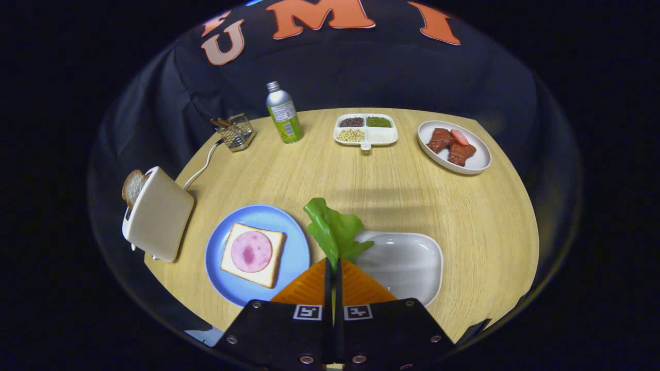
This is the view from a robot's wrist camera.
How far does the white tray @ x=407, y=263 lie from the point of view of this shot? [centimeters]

20.4 cm.

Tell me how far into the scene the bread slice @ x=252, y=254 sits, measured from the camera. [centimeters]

22.1 cm.

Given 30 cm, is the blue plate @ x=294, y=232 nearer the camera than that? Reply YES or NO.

YES.

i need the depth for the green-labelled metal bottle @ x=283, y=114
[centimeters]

35.5 cm.

